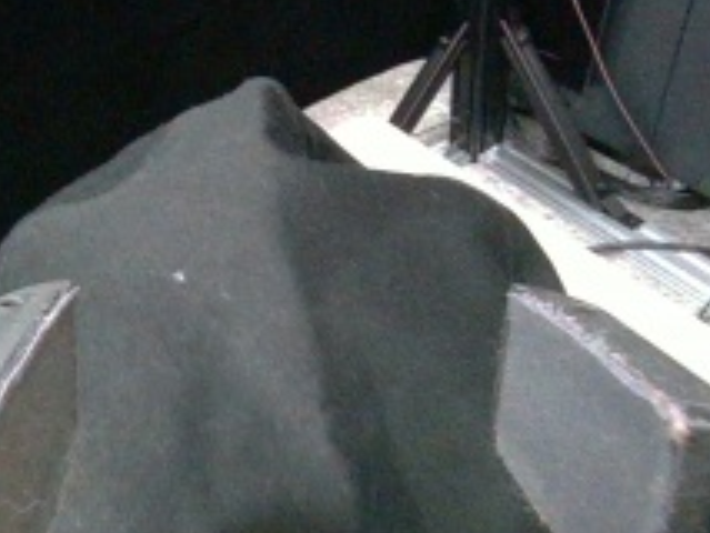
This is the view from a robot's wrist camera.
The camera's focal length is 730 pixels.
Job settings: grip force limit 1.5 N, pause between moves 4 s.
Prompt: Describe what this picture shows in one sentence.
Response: A dark grey cloth is bunched up into a peak between two gripper fingers, with a pale surface, a metal rail, black braced supports and cables behind it.

Prompt: Is it point x=191, y=21 or the spot at x=278, y=261 that's farther from the camera?
Response: Point x=191, y=21

Prompt: What distance is point x=378, y=31 from the camera at in m? No need to be exact.
Response: Approximately 1.4m

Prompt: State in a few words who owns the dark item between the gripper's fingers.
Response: Can't tell from the photo.

Prompt: what depth is point x=425, y=118 at
In m, please. No need to be exact.
Response: Approximately 1.6m

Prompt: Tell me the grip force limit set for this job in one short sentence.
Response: The grip force limit is 1.5 N.

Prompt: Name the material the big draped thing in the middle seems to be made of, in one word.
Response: Fabric

Prompt: Give me the direct distance from the spot at x=278, y=261 to point x=678, y=138. In m, please. No need to be exact.
Response: Approximately 1.4m

